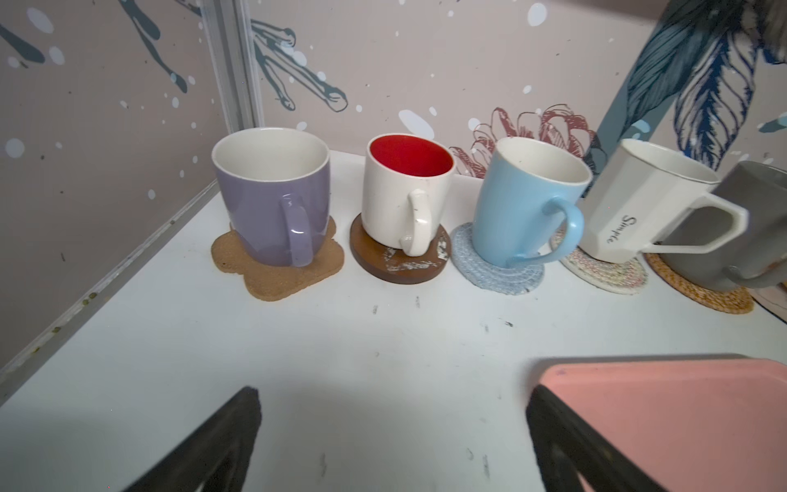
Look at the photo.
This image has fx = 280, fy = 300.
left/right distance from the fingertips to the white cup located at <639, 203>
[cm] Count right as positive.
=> +24.0
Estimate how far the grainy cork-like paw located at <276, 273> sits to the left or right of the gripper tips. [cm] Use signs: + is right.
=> -9.9
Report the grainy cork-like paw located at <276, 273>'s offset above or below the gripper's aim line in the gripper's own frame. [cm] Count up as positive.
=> -4.7
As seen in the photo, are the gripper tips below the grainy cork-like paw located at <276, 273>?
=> yes
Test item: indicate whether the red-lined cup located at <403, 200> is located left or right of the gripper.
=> right
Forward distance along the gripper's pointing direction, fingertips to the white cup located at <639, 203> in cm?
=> 18.7
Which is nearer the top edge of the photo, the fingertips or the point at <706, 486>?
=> the fingertips
